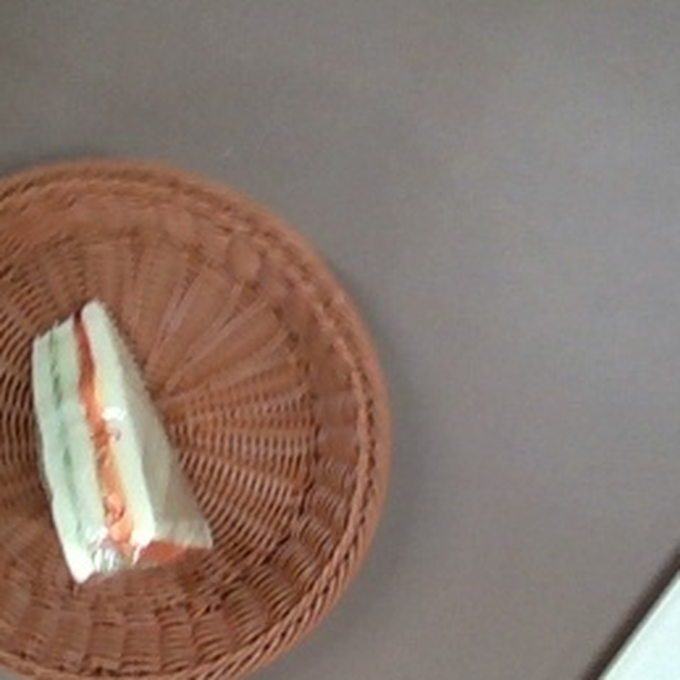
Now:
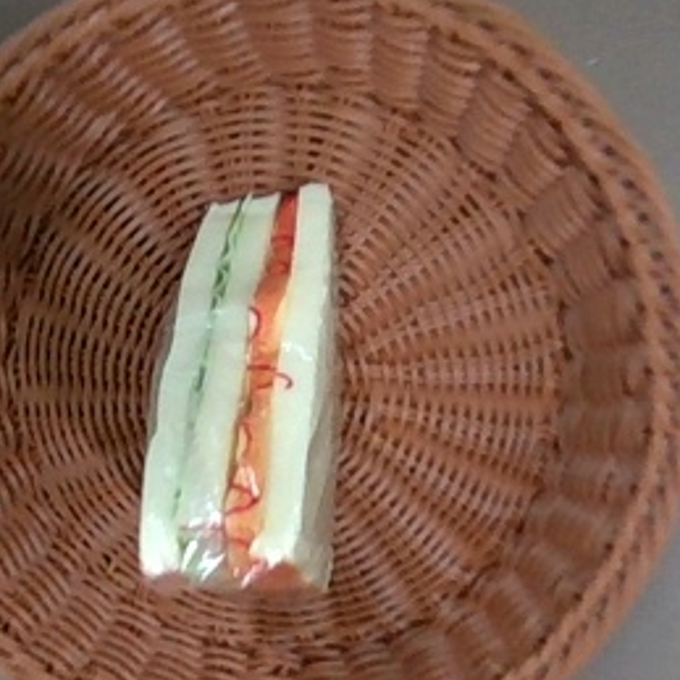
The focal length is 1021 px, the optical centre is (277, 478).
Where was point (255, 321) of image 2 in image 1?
[85, 405]
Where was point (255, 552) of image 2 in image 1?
[133, 543]
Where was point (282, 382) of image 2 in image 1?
[113, 437]
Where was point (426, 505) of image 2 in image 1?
[250, 466]
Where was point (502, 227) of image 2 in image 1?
[218, 277]
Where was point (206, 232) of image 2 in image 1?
[36, 360]
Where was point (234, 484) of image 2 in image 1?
[108, 508]
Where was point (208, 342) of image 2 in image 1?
[63, 430]
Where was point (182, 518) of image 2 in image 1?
[86, 540]
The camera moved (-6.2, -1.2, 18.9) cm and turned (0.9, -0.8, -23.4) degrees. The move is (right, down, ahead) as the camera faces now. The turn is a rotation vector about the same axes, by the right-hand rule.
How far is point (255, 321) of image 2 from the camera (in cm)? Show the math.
Match in image 1: (85, 405)
Lens distortion: small
With the camera's turn undone = (85, 405) rotated by (-0.9, 0.8, 23.4) degrees = (141, 354)
Disparity in x = 141 − 255 = -114 px
Pixels from centre = 141 − 277 = -136 px
Depth = (focal length × move right − pixels from centre × move ahead) / disparity = (1021 × (-6.2) − (-136) × 18.9) / (-114) = (-6330.2 − (-2570.4)) / (-114) = -3759.8 / (-114) = 33.0 cm
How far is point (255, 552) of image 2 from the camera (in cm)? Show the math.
Match in image 1: (133, 543)
Lens distortion: small
With the camera's turn undone = (133, 543) rotated by (-0.9, 0.8, 23.4) degrees = (130, 499)
Disparity in x = 130 − 255 = -125 px
Pixels from centre = 130 − 277 = -147 px
Depth = (focal length × move right − pixels from centre × move ahead) / disparity = (1021 × (-6.2) − (-147) × 18.9) / (-125) = (-6330.2 − (-2778.3)) / (-125) = -3551.9 / (-125) = 28.4 cm
